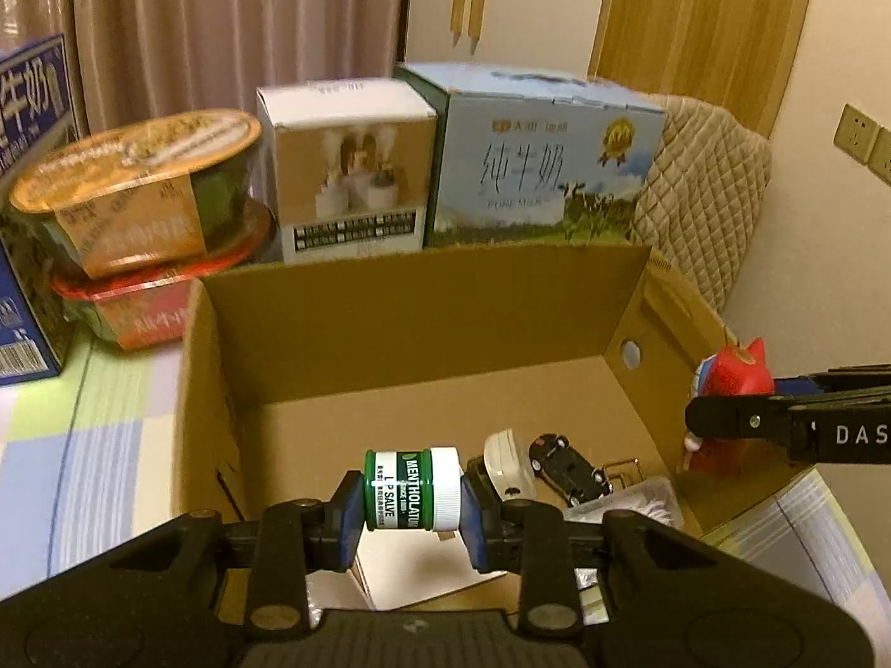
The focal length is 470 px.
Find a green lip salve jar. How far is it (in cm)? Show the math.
Pixel: (413, 490)
Endpoints: (412, 451), (412, 529)
Apparent size = 529 − 451 = 78 px
True size ≈ 2.4 cm
Distance = focal length × true size / apparent size = 470 × 2.4 / 78 = 14.5 cm
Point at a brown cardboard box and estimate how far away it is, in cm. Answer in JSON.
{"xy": [307, 367], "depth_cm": 33.0}
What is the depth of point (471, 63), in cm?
77.6
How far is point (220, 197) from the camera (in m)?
0.308
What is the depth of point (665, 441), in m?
0.343
